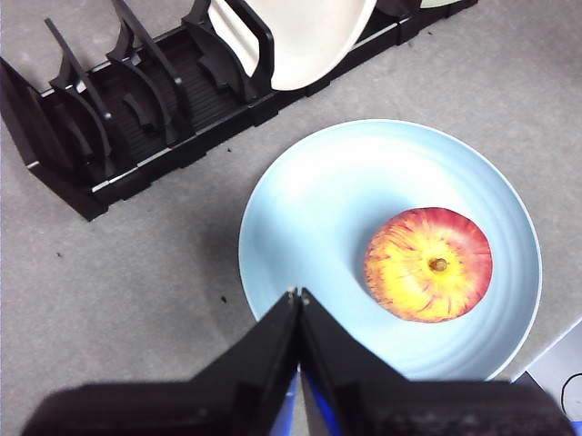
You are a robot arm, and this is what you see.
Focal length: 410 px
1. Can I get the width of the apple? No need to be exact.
~8 centimeters
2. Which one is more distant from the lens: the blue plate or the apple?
the blue plate
